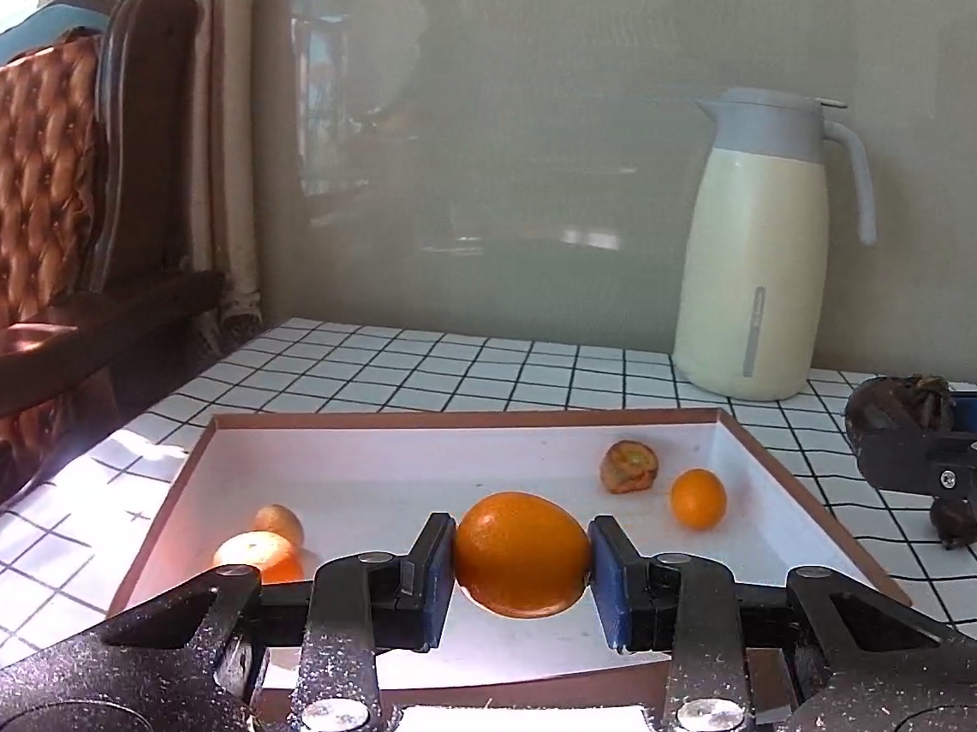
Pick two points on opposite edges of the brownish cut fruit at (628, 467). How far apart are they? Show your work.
Actual span ≈ 3.6 cm
Edges: (600, 467), (658, 467)
Span in pixels = 658 − 600 = 58 px
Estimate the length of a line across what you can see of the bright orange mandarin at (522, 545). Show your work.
Actual span ≈ 2.8 cm
Edges: (522, 493), (522, 617)
Span in pixels = 617 − 493 = 124 px
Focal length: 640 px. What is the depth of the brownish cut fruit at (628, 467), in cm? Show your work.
Depth = focal length × actual span ÷ span in pixels = 640 × 3.6 ÷ 58 = 39.7 cm
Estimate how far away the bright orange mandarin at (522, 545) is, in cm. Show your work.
Depth = focal length × actual span ÷ span in pixels = 640 × 2.8 ÷ 124 = 14.5 cm
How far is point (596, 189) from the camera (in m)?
0.641
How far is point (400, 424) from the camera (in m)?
0.381
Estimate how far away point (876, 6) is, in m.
0.521
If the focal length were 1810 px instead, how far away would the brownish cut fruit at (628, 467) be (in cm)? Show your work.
Depth = focal length × actual span ÷ span in pixels = 1810 × 3.6 ÷ 58 = 112.3 cm
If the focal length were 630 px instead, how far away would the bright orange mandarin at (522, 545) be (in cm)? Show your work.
Depth = focal length × actual span ÷ span in pixels = 630 × 2.8 ÷ 124 = 14.2 cm
